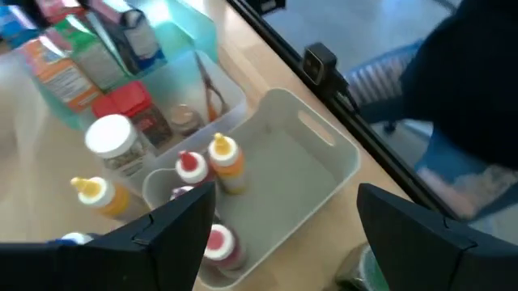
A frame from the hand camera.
Say whether the yellow-capped bottle seen at (105, 196) is less than 100mm from the pincer tips. Reply YES or NO. -> NO
Say whether the red lid seen at (189, 162) is less than 60mm from the pincer tips. Reply YES or NO. -> NO
